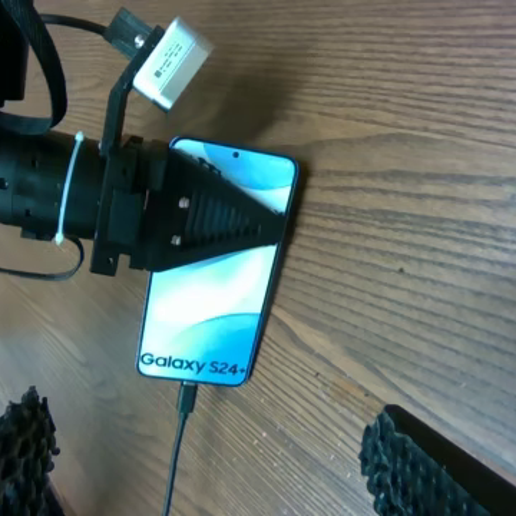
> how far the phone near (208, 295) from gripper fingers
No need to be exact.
Around 20 centimeters to the phone near (208, 295).
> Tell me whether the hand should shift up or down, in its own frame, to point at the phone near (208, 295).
You'd move down.
